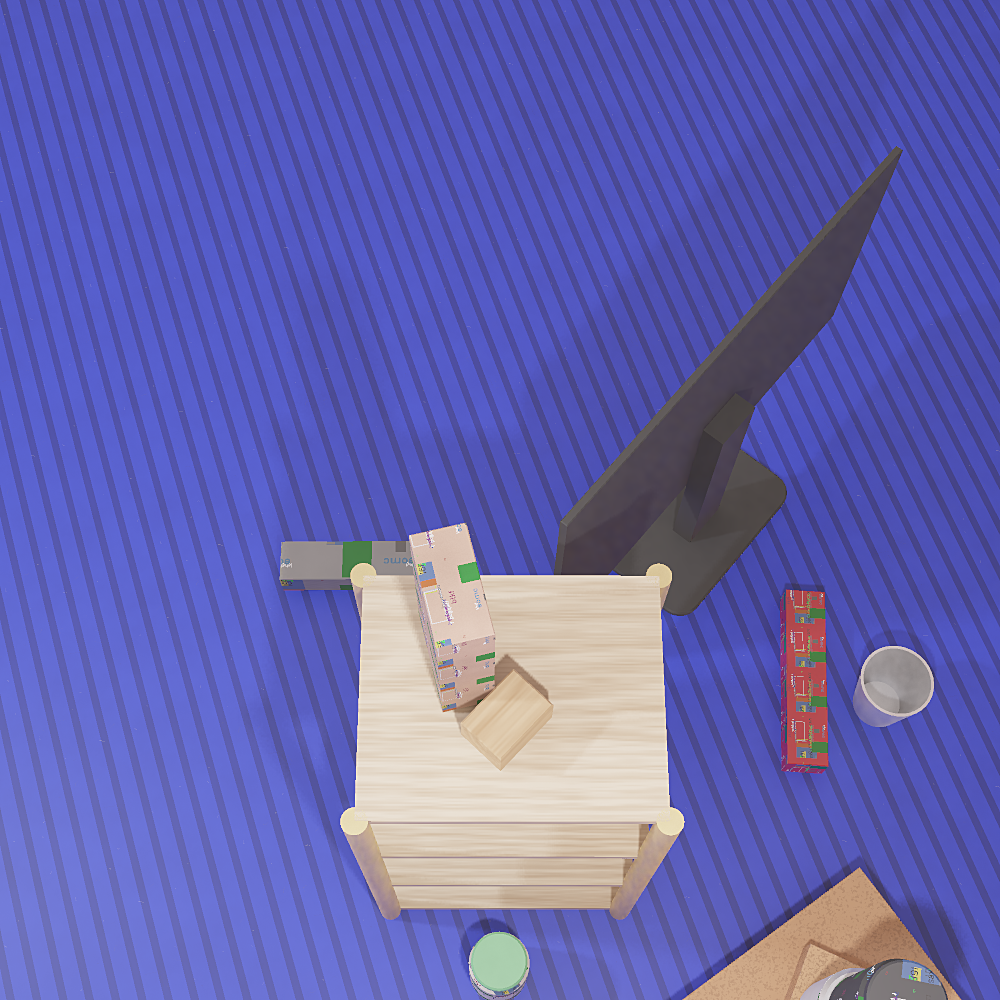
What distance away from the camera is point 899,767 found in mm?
1664

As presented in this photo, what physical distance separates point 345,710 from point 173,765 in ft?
0.649

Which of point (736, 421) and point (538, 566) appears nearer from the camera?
point (736, 421)

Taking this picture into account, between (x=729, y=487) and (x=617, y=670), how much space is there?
62.6 cm

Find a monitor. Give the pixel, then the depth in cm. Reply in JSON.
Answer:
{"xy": [715, 433], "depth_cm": 151.3}

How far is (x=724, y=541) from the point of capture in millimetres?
1757

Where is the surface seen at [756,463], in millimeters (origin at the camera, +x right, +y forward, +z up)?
(307, 1797, 44)

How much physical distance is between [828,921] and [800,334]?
2.025ft

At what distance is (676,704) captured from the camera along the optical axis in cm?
169.0

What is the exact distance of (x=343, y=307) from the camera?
1888 mm

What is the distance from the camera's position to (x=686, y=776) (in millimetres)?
1658

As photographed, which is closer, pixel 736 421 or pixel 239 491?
pixel 736 421

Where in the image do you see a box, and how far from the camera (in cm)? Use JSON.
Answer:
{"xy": [338, 562], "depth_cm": 171.3}

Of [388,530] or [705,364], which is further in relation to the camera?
[388,530]

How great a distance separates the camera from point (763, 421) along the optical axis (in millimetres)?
1830

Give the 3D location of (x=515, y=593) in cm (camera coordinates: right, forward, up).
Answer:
(1.3, 122.9, -7.7)

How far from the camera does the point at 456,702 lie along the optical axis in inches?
46.12

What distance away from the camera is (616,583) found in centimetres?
123.3

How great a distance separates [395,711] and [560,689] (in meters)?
0.132
